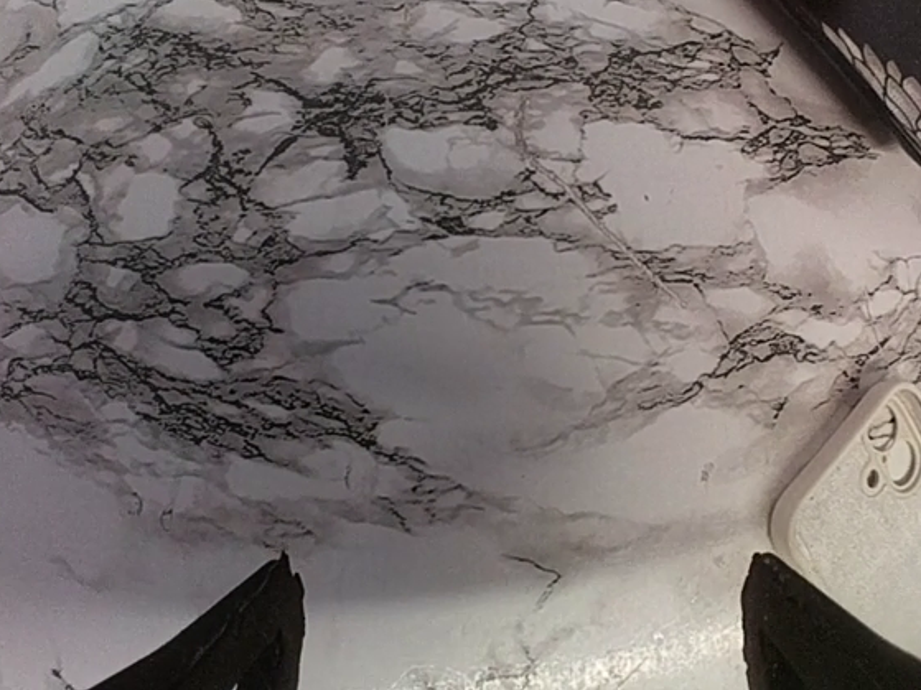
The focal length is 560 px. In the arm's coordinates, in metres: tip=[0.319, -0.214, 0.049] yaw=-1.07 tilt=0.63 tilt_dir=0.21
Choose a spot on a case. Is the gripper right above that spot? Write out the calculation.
Case: at (877, 522)
Going straight down, the gripper lands at: (488, 542)
Error right in the picture ~ 0.136 m
Error up in the picture ~ -0.013 m, after correcting for the viewing angle (in raw pixels, the point is above the landing spot)
Picture right, in the arm's axes = (cos(yaw), sin(yaw)) = (cos(-1.07), sin(-1.07)) = (0.480, -0.877)
Picture up, in the arm's axes = (-sin(yaw), cos(yaw)) = (0.877, 0.480)
Move = error right * picture right + error up * picture up = 0.136 * (0.480, -0.877) + (-0.013) * (0.877, 0.480) = (0.054, -0.126) m
New position = tip + move = (0.319, -0.214) + (0.054, -0.126) = (0.373, -0.340) m
Length of the move = sqrt(0.054**2 + (-0.126)**2) = 0.137 m
Lined up (within 0.02 m)? 0.137 >= 0.02, so no
